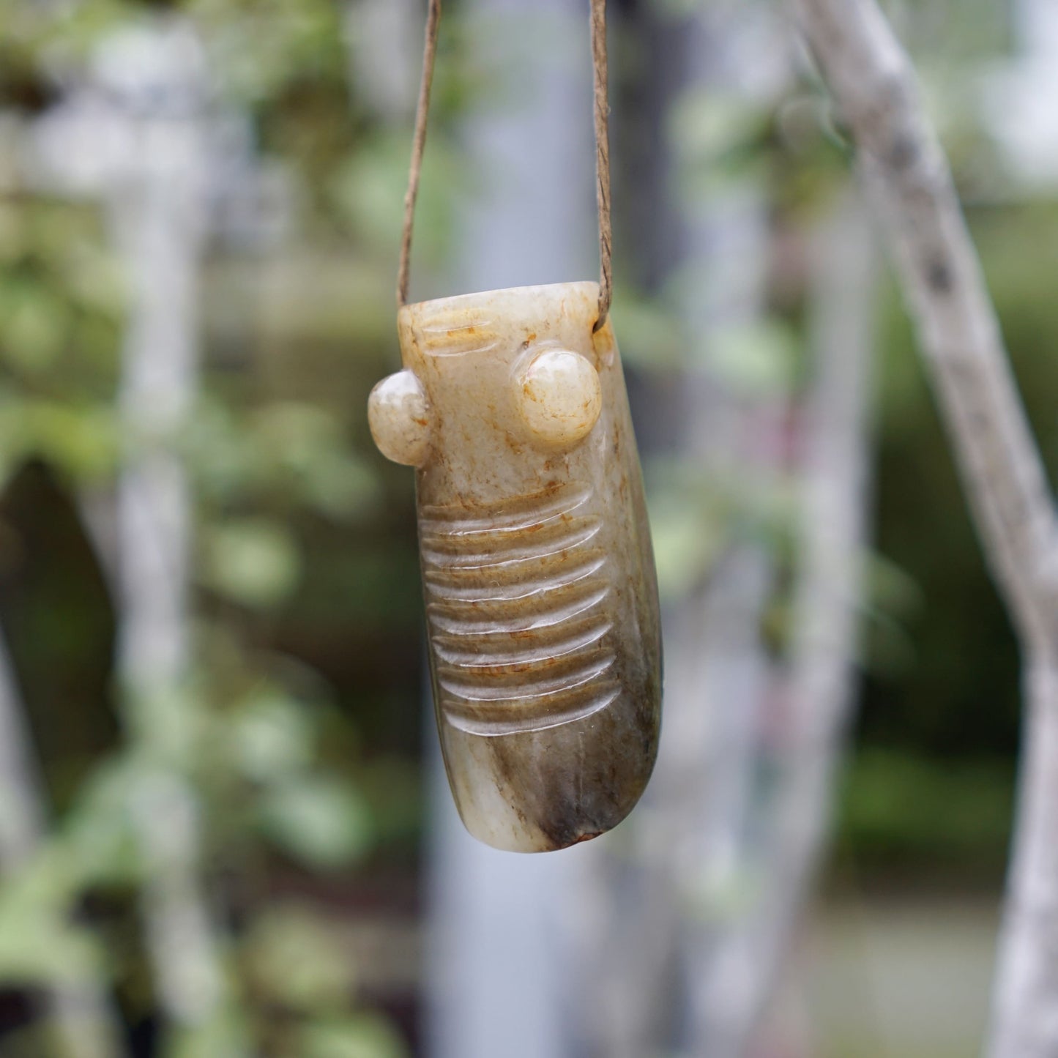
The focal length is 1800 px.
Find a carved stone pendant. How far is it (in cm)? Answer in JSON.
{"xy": [529, 558], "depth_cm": 17.4}
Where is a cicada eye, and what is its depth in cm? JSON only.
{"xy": [559, 397], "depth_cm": 16.7}
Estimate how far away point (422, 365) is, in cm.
17.5
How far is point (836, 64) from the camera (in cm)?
18.9
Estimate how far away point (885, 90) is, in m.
0.19
